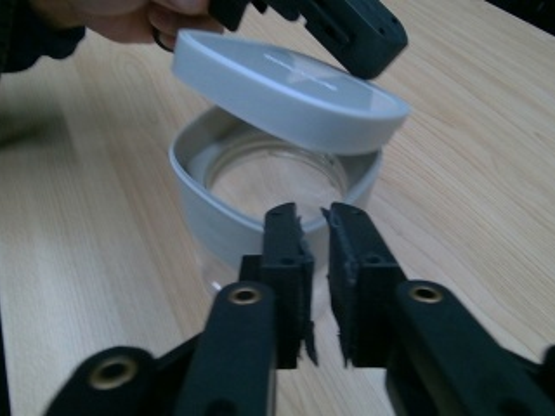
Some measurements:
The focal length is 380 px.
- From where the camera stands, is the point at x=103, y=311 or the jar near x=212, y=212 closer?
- Looking at the point at x=103, y=311 and the jar near x=212, y=212, the camera sits closer to the jar near x=212, y=212.
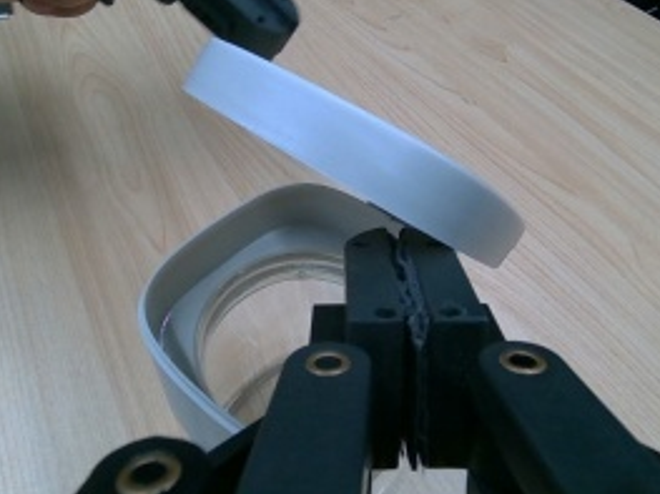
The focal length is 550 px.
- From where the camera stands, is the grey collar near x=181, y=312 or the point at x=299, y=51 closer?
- Looking at the grey collar near x=181, y=312 and the point at x=299, y=51, the camera sits closer to the grey collar near x=181, y=312.
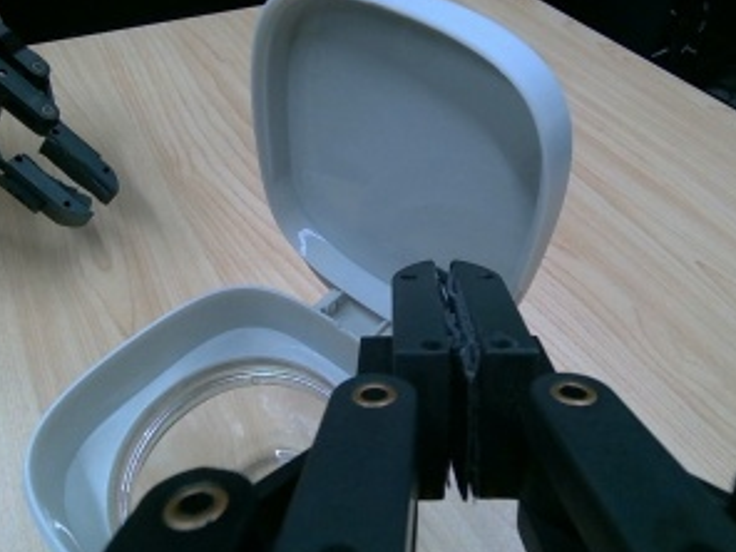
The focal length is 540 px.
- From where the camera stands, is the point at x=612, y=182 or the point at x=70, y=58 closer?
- Looking at the point at x=612, y=182 and the point at x=70, y=58, the camera sits closer to the point at x=612, y=182.
